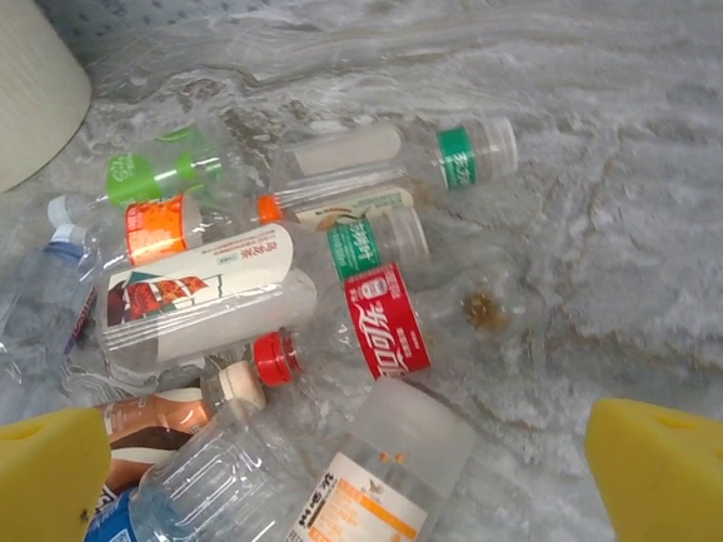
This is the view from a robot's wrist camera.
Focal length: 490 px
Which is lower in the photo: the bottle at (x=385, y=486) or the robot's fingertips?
The bottle at (x=385, y=486).
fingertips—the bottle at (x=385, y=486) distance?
Approximately 5.4 inches.
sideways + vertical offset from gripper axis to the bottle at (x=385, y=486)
Right by 0.7 inches / down by 4.5 inches.
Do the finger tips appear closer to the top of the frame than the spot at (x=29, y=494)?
Yes.
